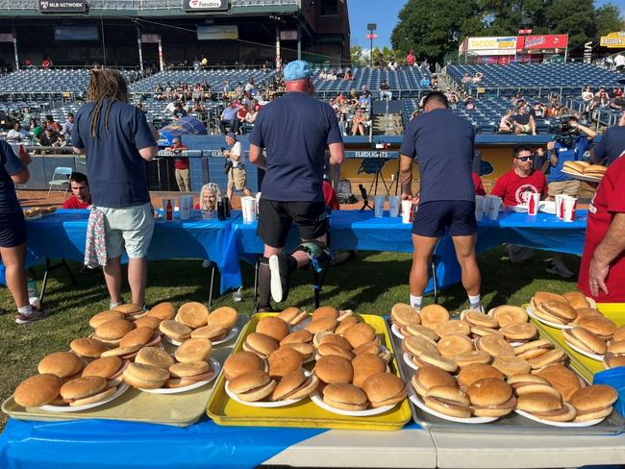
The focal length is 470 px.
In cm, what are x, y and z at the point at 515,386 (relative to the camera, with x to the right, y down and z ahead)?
(64, 48, 148)

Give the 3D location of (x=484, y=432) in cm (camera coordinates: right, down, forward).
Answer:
(48, 56, 133)

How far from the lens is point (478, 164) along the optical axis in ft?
37.3

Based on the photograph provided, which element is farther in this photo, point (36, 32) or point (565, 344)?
point (36, 32)

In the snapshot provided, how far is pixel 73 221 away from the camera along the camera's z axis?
4301 millimetres

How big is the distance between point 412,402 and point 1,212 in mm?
3599

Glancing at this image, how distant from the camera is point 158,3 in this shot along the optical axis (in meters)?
33.1

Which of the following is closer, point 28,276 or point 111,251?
point 111,251

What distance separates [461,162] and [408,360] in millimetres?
2032

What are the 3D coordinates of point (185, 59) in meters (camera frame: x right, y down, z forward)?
(-9.69, -13.35, 35.91)

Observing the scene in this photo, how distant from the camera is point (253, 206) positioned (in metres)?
4.25

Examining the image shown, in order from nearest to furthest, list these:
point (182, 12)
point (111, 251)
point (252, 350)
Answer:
point (252, 350) → point (111, 251) → point (182, 12)

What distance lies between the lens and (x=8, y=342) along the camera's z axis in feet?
12.5

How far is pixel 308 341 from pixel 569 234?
332cm

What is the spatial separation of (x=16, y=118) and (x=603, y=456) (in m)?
23.7

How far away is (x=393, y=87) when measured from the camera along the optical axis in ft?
76.4

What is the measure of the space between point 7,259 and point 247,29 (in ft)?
114

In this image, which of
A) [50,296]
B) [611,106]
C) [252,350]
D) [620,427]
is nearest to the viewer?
[620,427]

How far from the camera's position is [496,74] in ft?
85.0

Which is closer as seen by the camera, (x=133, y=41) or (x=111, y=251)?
(x=111, y=251)

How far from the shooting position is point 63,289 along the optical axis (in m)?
5.02

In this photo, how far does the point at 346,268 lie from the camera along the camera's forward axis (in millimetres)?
5664

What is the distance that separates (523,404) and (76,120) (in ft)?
11.2
